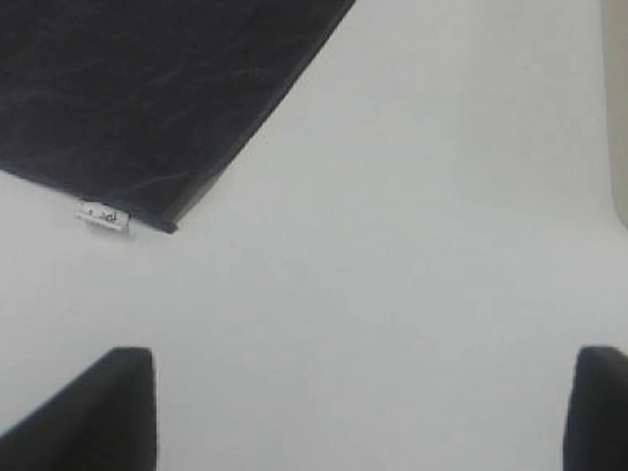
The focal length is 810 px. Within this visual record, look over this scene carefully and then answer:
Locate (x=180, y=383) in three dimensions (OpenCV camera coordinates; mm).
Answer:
(-61, 68, 386)

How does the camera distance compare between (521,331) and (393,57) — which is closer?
(521,331)

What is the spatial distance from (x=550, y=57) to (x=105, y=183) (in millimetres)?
291

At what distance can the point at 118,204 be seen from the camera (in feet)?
1.488

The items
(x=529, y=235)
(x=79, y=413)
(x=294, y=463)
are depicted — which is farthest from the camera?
(x=529, y=235)

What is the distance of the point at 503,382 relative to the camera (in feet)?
1.250

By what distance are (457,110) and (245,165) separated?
0.135 meters

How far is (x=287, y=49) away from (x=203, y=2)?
0.256 feet

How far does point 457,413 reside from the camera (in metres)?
0.372

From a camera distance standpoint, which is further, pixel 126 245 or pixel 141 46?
pixel 141 46

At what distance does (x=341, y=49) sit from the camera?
0.532 meters

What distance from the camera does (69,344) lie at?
1.311ft

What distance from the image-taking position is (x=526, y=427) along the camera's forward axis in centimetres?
36.7

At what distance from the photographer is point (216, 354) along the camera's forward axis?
395 mm

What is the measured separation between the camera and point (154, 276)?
0.423 metres

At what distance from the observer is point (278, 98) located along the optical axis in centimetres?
50.4

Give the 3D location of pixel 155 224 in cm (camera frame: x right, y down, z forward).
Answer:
(-8.5, -0.6, 44.4)

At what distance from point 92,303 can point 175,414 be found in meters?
0.076

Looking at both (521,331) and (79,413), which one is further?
(521,331)

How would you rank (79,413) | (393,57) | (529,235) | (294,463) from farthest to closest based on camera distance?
(393,57)
(529,235)
(294,463)
(79,413)

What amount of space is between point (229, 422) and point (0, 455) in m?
0.291

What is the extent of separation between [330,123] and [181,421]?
20.2 cm

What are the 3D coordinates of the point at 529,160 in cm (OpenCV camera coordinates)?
(12.5, -4.4, 46.7)
